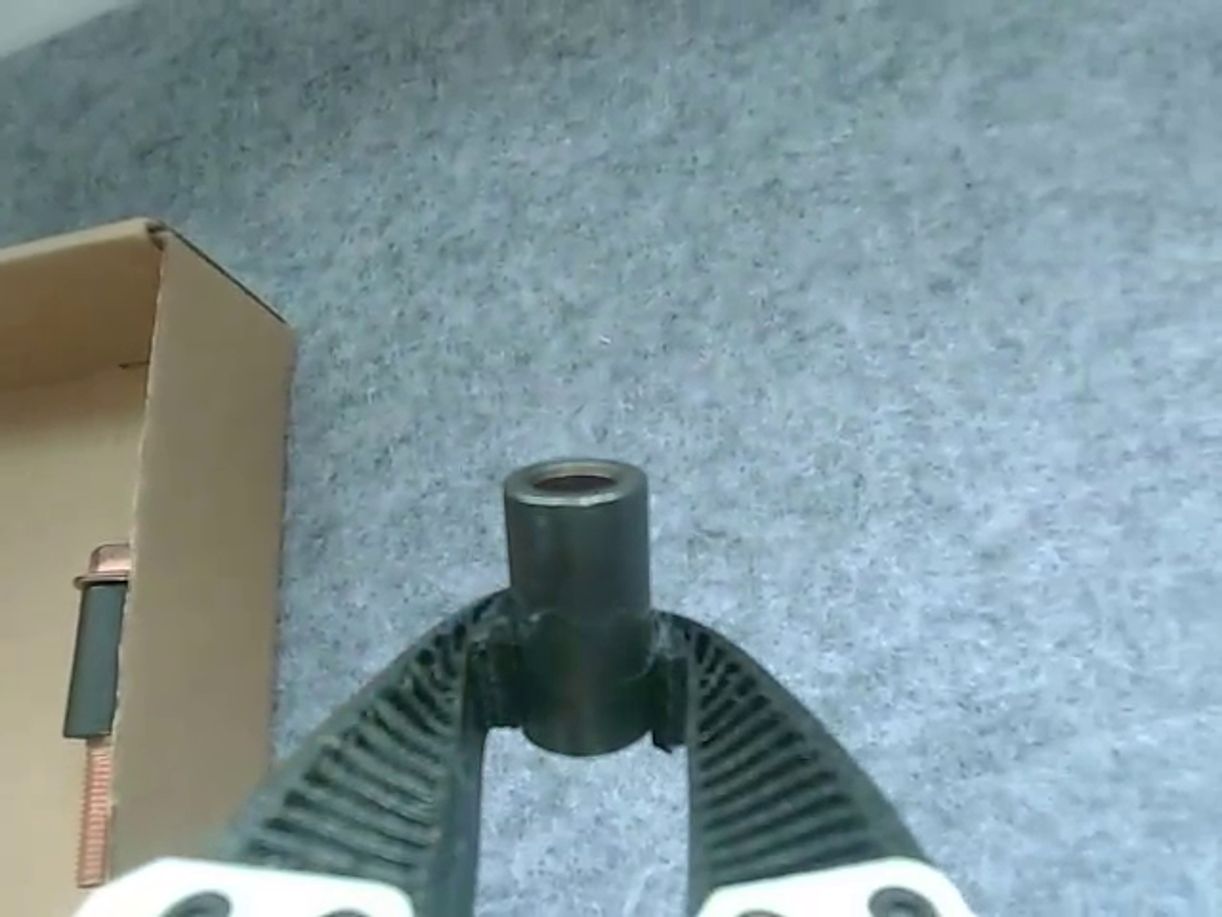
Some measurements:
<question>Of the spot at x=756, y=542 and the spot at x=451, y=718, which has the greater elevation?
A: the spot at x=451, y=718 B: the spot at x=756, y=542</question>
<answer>A</answer>
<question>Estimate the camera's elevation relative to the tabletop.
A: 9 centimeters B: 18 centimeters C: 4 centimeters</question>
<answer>B</answer>
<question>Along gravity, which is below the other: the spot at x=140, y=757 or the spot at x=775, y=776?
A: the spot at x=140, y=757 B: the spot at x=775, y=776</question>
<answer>A</answer>
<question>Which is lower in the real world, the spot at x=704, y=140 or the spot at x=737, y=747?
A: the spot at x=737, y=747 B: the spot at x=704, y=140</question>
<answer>B</answer>
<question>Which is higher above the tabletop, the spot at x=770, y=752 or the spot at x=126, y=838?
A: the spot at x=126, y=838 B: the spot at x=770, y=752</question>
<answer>B</answer>
